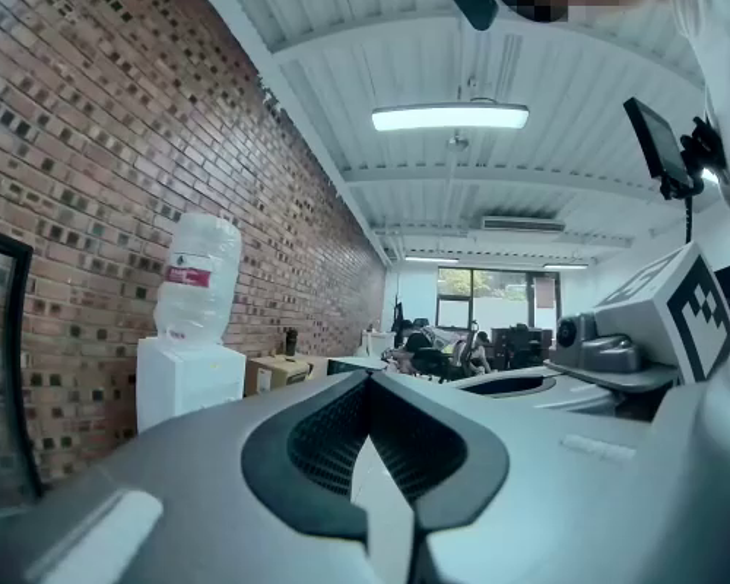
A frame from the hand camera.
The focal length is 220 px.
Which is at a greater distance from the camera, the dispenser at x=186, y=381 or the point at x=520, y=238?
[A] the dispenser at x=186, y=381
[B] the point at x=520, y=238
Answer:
[B] the point at x=520, y=238
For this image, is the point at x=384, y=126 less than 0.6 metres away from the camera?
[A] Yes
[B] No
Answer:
[B] No
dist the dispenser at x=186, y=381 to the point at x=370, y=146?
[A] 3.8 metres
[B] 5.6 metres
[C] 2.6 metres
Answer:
[C] 2.6 metres
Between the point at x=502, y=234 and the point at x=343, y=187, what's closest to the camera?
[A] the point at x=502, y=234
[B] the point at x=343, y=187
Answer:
[B] the point at x=343, y=187
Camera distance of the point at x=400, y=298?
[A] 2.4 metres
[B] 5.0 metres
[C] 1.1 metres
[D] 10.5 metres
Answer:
[B] 5.0 metres
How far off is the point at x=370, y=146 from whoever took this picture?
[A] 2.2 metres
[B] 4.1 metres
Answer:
[A] 2.2 metres
